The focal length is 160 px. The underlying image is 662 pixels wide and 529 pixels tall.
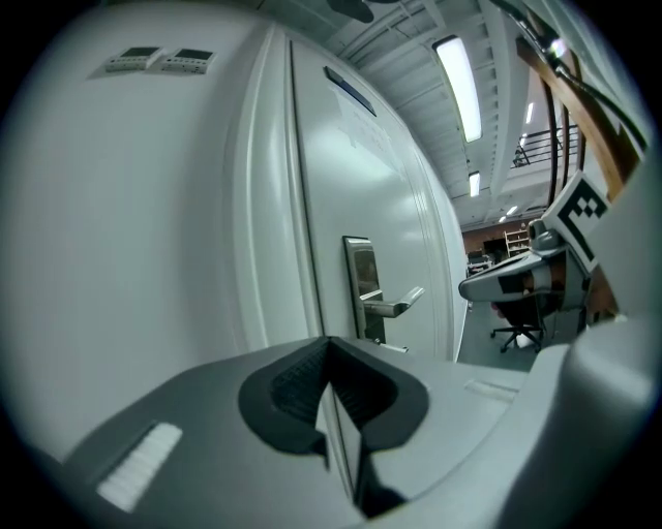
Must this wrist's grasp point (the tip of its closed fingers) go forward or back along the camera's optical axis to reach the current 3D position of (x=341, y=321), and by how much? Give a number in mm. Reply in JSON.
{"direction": "forward", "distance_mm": 109}

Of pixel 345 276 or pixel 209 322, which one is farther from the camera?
pixel 345 276

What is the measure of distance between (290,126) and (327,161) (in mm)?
88

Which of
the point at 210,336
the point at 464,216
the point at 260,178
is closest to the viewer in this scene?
the point at 210,336

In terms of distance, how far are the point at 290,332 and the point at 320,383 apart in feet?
0.246

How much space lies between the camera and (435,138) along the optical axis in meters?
1.382

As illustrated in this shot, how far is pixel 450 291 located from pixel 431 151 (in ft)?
6.602

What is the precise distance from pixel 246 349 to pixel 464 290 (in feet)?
0.787

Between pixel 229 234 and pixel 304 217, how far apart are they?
10.4 centimetres

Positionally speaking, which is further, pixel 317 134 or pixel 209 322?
pixel 317 134

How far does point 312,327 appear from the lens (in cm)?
18.7

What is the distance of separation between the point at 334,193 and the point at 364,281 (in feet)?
0.506

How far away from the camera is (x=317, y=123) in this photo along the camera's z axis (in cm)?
24.7

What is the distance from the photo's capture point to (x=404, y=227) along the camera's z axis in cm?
43.3

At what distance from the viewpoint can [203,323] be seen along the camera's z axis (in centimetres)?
11.2

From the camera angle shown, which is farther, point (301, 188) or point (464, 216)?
point (464, 216)

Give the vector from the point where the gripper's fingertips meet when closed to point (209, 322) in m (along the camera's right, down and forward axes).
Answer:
(-0.116, -0.001, 0.006)

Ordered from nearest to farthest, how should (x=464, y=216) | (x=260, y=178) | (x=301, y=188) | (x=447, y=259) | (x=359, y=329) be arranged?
(x=260, y=178), (x=301, y=188), (x=359, y=329), (x=447, y=259), (x=464, y=216)

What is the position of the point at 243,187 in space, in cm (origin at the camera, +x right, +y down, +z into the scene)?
(-8.4, -7.6, 13.2)

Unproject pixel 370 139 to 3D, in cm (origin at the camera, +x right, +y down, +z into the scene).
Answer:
(12.5, -38.5, 39.6)

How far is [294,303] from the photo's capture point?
0.169 m

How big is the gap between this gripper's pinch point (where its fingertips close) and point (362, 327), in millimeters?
139

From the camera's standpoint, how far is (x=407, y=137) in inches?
31.56

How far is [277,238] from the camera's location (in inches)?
6.45

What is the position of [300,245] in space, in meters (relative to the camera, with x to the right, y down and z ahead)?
(-0.037, -0.025, 0.192)

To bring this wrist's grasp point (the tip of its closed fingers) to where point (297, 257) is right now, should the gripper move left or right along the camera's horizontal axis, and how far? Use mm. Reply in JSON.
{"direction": "left", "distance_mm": 47}

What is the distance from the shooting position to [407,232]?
0.441 metres
